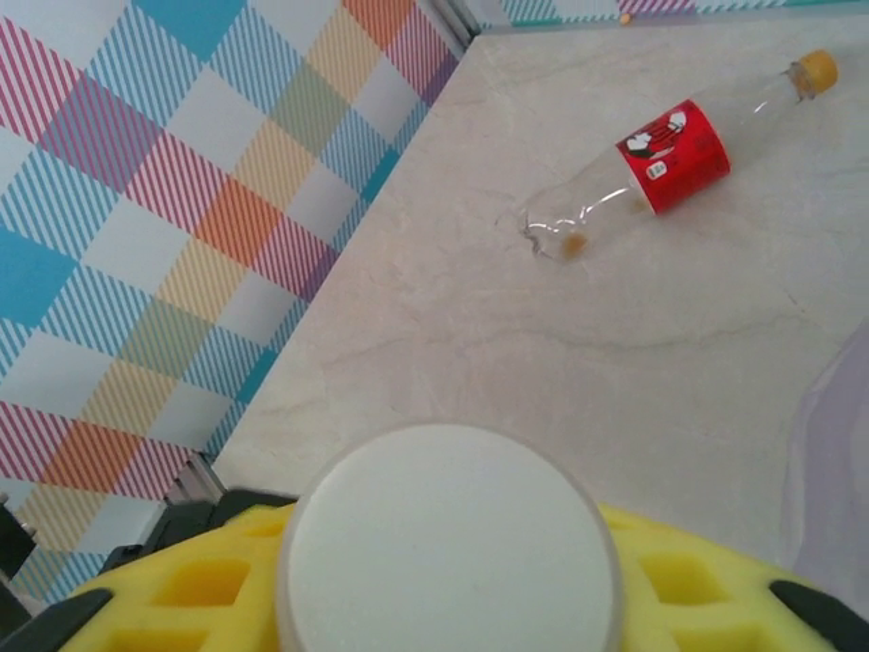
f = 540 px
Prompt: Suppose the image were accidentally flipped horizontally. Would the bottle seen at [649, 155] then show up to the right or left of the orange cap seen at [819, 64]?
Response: Right

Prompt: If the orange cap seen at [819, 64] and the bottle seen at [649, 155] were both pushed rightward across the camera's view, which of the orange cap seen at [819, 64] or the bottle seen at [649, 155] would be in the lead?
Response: The orange cap

